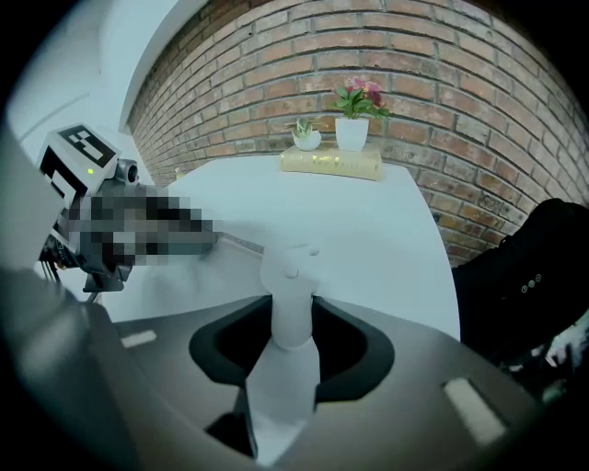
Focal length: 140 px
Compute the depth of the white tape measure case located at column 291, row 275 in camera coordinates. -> 10.9 cm
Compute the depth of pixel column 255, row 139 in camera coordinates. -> 45.0 cm
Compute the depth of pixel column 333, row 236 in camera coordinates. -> 15.9 cm
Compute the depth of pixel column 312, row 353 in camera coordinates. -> 9.0 cm
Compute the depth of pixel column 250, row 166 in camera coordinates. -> 38.9 cm
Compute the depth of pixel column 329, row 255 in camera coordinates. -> 14.1 cm
